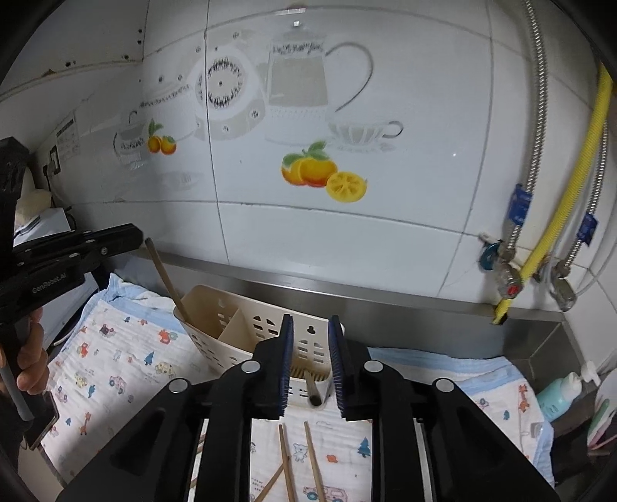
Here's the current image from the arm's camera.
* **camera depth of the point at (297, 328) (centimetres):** 27.0
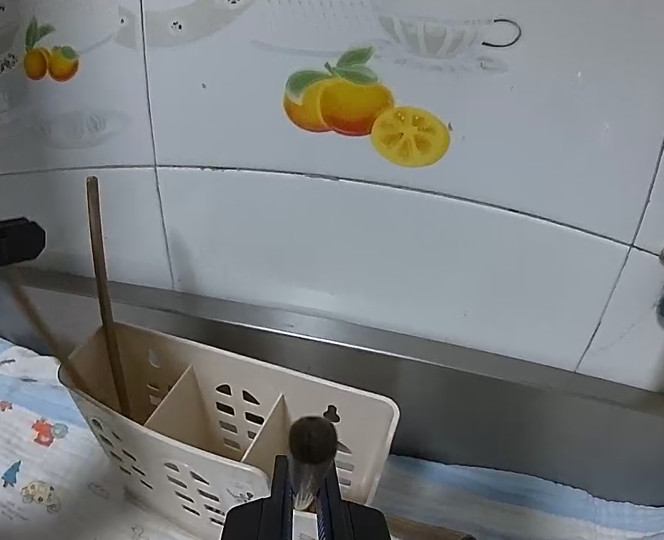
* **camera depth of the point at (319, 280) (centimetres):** 31.8
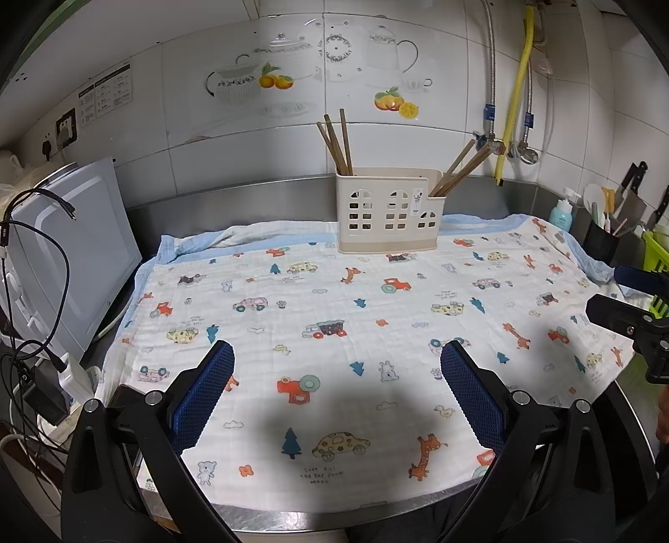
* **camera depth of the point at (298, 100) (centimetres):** 41.4
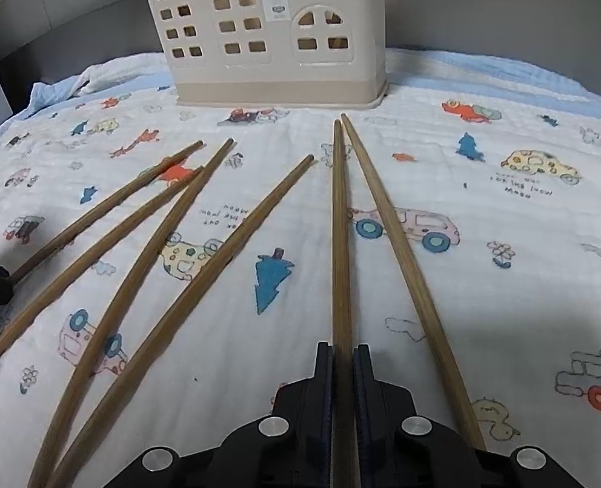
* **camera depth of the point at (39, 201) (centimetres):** 25.8
